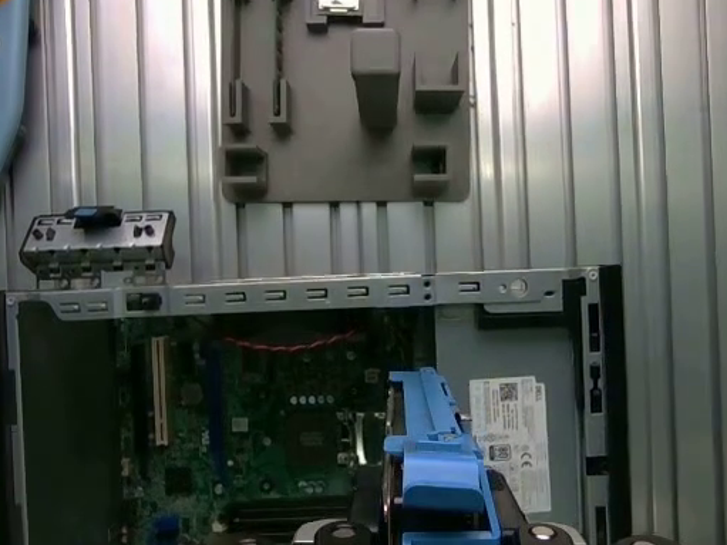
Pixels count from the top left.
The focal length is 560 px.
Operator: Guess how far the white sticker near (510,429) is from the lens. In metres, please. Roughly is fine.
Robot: It's roughly 0.31 m from the lens.
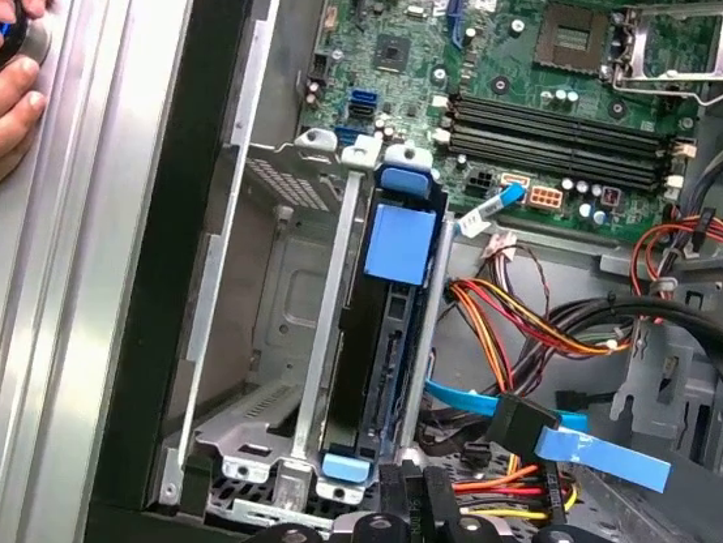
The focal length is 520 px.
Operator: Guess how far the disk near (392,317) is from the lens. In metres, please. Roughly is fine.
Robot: It's roughly 0.19 m from the lens.
